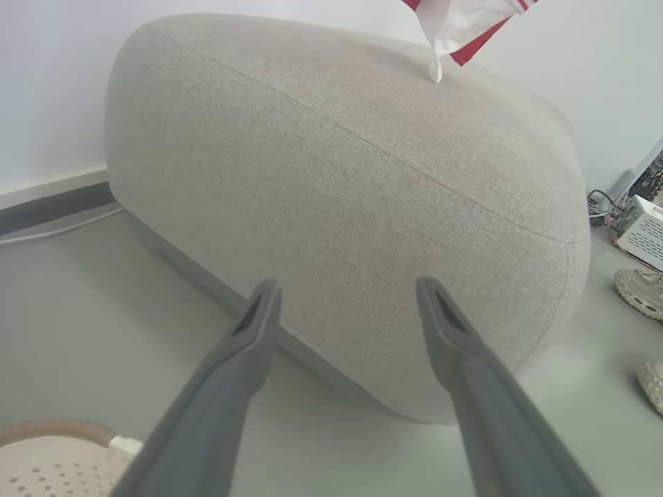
Based on this photo, what's the distance between pixel (536, 80) and the grey sofa located at (340, 172)? Reply in plain English.
Answer:
Pixel (536, 80) and the grey sofa located at (340, 172) are 108.3 cm apart.
Estimate depth: the grey sofa located at (340, 172). Reply in plain English.
Answer:
From the viewpoint of this photo, the grey sofa located at (340, 172) is 27.9 cm away.
Which one's further back, pixel (536, 80) or pixel (230, 25)? Reply in plain English.
Answer:
Measured from the camera, the farther of pixel (536, 80) and pixel (230, 25) is pixel (536, 80).
Which one is more in the foreground, pixel (214, 74) or pixel (557, 404)? Reply in plain English.
Answer:
Of pixel (557, 404) and pixel (214, 74), the one nearer the lens is pixel (214, 74).
How far from the camera would you say pixel (260, 99) is? Reply in plain English.
Answer:
The estimated depth of pixel (260, 99) from the camera is 30.9 cm.
